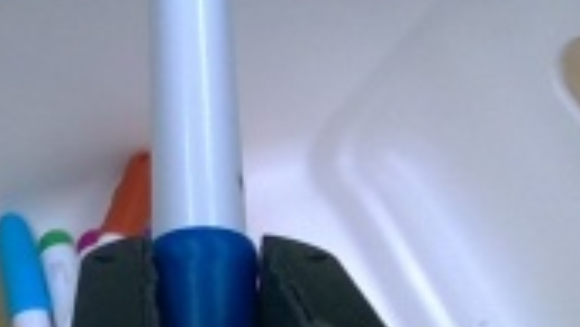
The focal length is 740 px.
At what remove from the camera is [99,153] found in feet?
0.948

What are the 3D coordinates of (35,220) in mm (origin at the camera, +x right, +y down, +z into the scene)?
(-106, 23, 292)

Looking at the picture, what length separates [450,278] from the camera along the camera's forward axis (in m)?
0.336

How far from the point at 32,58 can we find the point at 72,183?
0.240 feet

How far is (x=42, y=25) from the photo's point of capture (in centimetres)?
22.7

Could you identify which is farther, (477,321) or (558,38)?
(477,321)

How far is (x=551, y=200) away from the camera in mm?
307

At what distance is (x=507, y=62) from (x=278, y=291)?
0.239 metres

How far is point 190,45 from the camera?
128 mm

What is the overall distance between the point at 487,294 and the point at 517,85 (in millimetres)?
89

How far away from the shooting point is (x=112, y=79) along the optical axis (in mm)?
262

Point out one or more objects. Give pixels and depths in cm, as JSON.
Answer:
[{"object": "blue-capped marker", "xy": [197, 96], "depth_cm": 12.0}]

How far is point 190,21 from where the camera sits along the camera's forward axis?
0.433 feet

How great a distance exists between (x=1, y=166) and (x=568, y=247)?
21.9 centimetres

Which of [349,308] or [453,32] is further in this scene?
[453,32]

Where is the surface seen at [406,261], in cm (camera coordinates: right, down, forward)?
(5.0, 4.4, 33.8)

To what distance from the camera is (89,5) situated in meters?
0.230

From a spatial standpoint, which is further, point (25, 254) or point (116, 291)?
point (25, 254)
